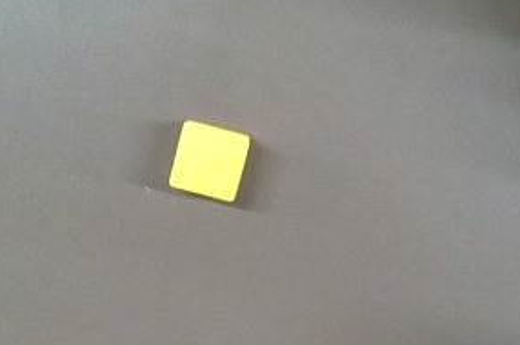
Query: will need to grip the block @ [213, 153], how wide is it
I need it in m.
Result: 0.049 m
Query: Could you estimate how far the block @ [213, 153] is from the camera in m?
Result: 0.511 m
